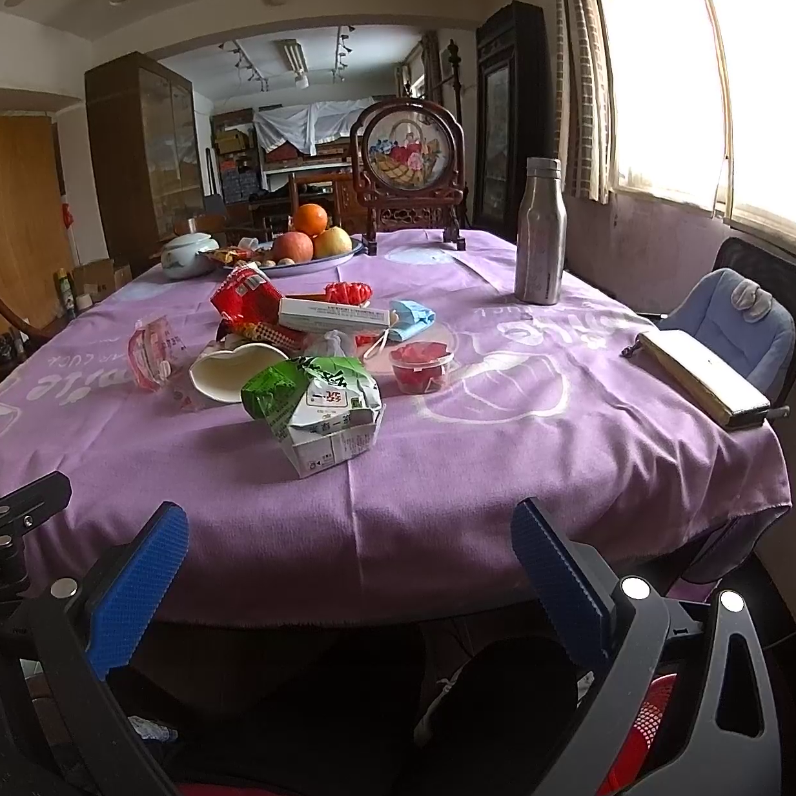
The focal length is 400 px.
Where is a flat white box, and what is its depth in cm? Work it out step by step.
Pixel: (337, 315)
Opposite edges: (278, 313), (390, 325)
Size in pixels = sqrt((390 - 278)^2 + (325 - 313)^2) = 113 px
Physical size ≈ 10.3 cm
Distance = focal length * physical size / size in pixels = 400 * 10.3 / 113 = 36.5 cm
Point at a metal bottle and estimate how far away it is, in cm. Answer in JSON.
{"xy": [540, 234], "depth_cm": 46.8}
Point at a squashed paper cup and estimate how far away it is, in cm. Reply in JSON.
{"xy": [237, 370], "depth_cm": 33.4}
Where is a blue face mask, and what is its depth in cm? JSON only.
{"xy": [411, 321], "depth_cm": 42.3}
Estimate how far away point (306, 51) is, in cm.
296.1
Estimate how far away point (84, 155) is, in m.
1.911
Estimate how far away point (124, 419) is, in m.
0.332
